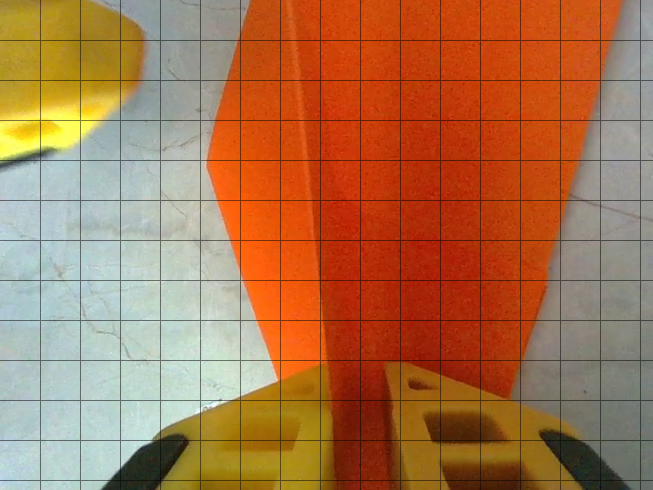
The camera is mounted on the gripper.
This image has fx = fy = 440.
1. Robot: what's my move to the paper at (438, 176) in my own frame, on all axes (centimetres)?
right 1.6, up 4.0, forward 2.0
